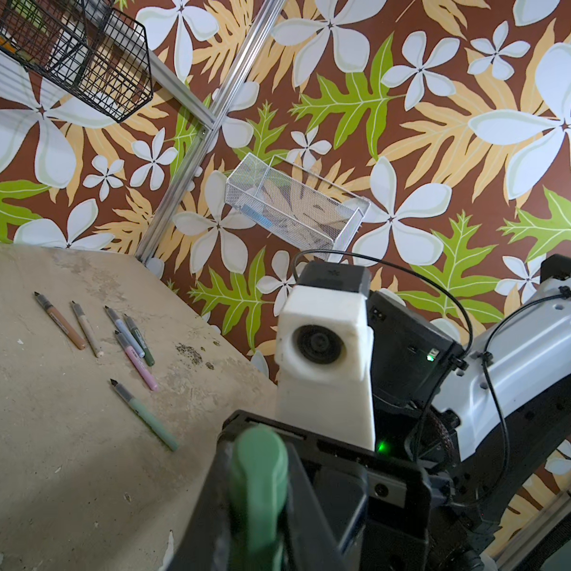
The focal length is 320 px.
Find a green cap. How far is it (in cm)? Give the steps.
Location: (260, 453)
Edge pixels: (229, 496), (285, 500)
Span in the image = √((285 − 229)² + (500 − 496)²) = 56 px
Real span ≈ 1.1 cm
Distance = focal length × real span / span in the image = 320 × 1.1 / 56 = 6.3 cm
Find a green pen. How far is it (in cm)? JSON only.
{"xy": [127, 319], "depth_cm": 56.4}
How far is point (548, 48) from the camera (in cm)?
57.9
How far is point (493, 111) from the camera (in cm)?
61.1
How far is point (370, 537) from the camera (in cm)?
14.4
